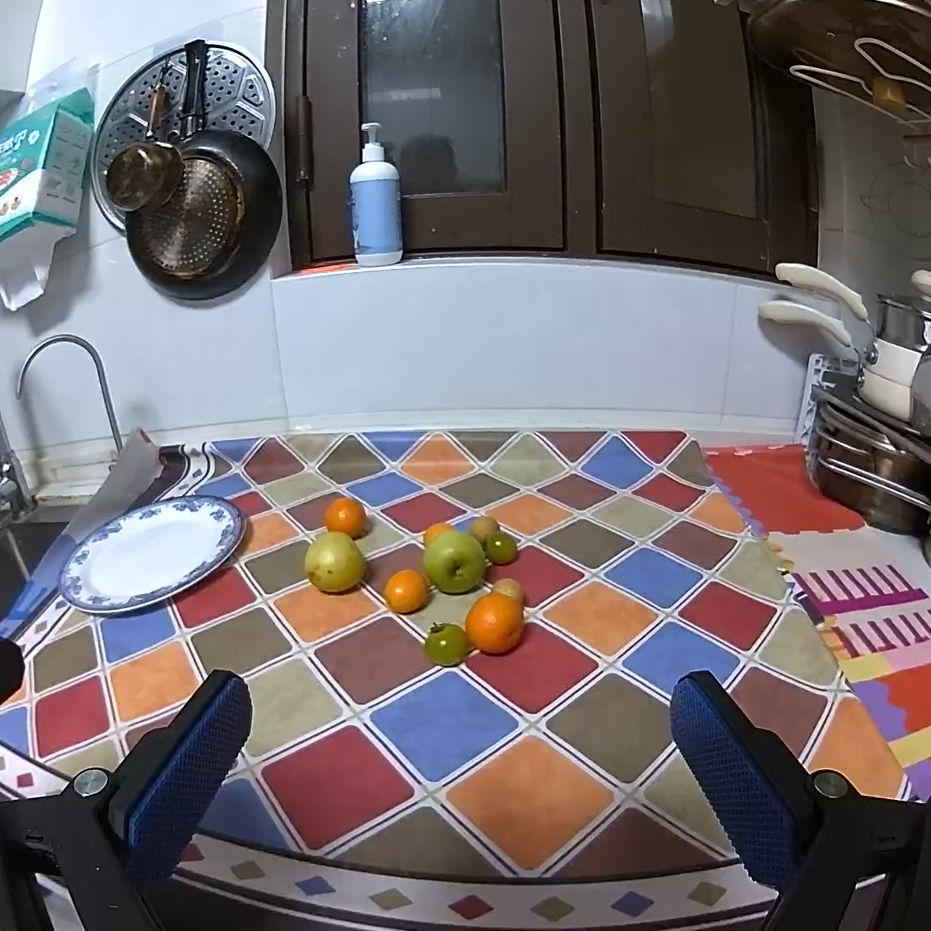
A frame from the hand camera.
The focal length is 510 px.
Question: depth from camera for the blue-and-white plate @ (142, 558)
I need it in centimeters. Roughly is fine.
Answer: 46 cm from the camera.

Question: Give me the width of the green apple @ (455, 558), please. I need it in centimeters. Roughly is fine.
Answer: My estimate is 5 cm.

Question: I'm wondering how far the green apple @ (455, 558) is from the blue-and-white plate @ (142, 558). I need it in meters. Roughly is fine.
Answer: Roughly 0.33 m in a straight line.

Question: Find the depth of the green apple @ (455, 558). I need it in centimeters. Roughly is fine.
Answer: About 39 cm.

